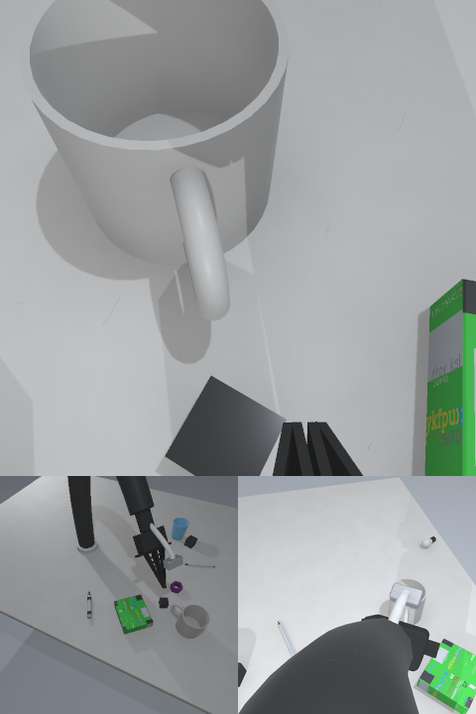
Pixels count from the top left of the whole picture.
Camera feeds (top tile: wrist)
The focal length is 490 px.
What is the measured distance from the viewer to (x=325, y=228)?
0.206m

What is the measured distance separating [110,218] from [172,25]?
0.253ft

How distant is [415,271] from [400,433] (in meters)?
0.063

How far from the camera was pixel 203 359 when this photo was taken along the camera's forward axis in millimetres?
181

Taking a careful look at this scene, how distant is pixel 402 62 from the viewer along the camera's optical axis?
0.248m

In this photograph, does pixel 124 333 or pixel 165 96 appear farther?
pixel 165 96

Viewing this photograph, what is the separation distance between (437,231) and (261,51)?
10.4 cm

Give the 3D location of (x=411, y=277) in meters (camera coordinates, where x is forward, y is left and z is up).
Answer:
(0.197, -0.070, -0.016)

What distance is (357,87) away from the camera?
24.1 cm

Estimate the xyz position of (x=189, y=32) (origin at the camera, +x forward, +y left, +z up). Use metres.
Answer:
(0.187, 0.019, 0.079)

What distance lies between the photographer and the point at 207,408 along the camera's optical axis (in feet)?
0.487

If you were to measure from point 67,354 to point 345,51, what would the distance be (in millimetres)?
196

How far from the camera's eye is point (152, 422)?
17.1cm

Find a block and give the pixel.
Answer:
(225,433)

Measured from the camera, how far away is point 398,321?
18.9cm

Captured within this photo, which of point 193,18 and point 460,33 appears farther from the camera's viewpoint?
point 460,33

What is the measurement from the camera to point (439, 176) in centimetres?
21.9

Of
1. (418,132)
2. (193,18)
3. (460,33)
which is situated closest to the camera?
(193,18)
